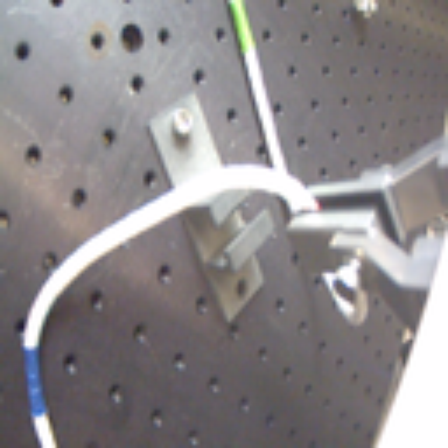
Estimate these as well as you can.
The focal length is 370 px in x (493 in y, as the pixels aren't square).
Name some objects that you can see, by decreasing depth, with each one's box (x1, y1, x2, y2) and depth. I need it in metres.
1. metal bracket: [150, 94, 273, 322], 0.183 m
2. silver bolt: [172, 108, 192, 140], 0.172 m

